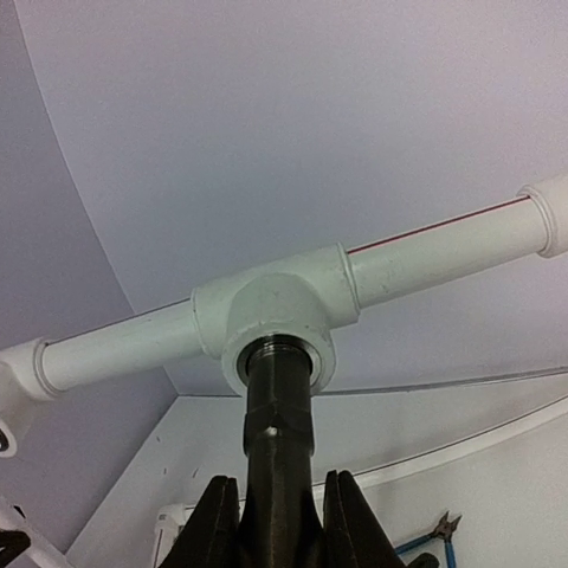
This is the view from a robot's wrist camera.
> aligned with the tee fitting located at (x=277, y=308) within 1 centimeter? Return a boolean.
False
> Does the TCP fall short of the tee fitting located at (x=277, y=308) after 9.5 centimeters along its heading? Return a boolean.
False
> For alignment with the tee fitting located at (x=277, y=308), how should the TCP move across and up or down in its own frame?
Left: 0.1 centimeters, then up: 2.4 centimeters
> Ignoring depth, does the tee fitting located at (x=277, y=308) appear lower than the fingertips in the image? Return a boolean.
False
